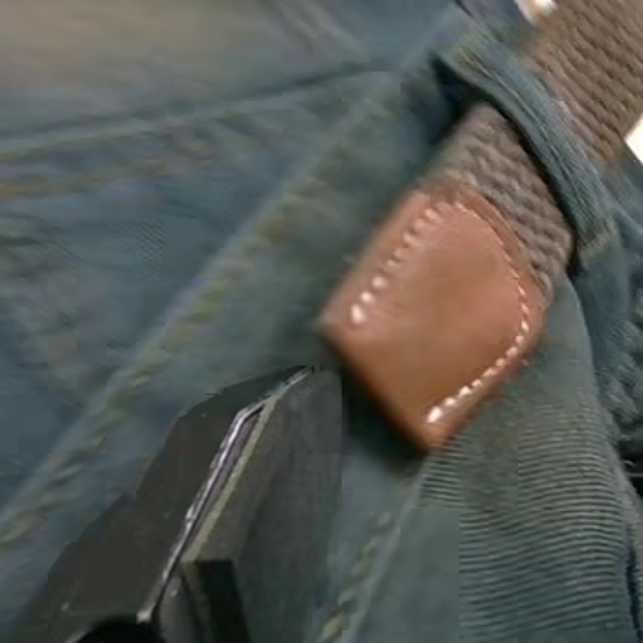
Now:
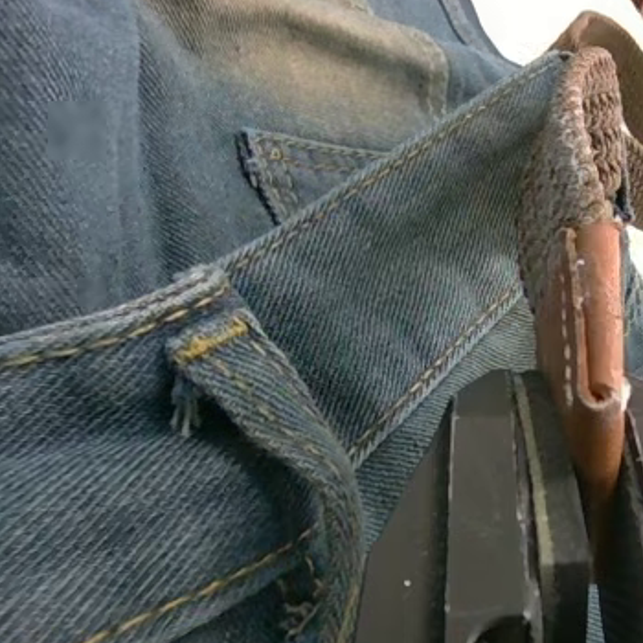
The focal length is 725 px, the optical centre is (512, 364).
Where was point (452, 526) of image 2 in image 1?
on the gripper
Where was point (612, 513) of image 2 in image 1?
on the gripper
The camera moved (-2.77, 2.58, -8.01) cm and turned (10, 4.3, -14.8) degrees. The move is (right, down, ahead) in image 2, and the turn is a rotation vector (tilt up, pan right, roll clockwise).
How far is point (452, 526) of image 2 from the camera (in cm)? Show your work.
In image 1: it moves with the camera, so can't triangulate
Depth ~ 6.3 cm
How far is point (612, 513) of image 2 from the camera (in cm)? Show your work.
In image 1: it moves with the camera, so can't triangulate
Depth ~ 7.2 cm
